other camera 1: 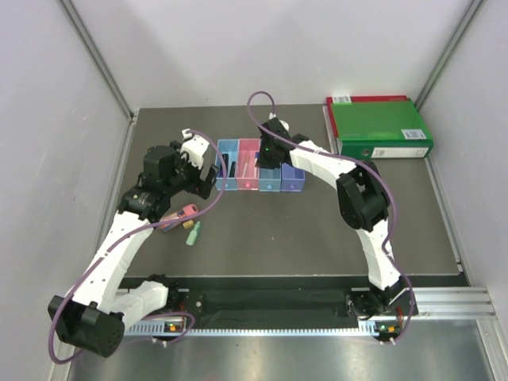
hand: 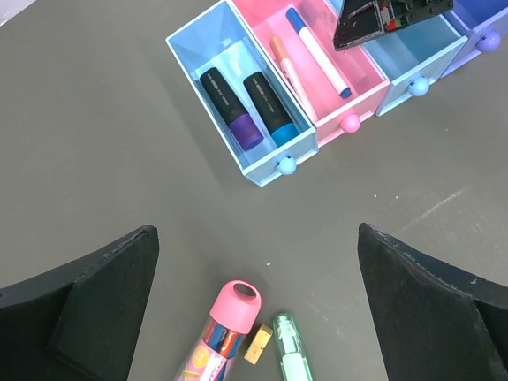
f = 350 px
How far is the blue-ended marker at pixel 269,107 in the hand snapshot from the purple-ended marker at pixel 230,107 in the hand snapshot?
Estimated: 45 millimetres.

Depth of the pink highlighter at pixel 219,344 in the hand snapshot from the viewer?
Its depth is about 318 millimetres.

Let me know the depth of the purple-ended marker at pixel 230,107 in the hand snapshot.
378 millimetres, roughly.

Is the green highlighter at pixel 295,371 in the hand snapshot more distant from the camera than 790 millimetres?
no

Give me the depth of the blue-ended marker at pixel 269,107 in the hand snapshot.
It's about 366 millimetres away.

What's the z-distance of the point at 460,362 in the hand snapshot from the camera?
72 millimetres, roughly.

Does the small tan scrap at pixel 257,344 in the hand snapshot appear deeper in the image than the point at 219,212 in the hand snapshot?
no

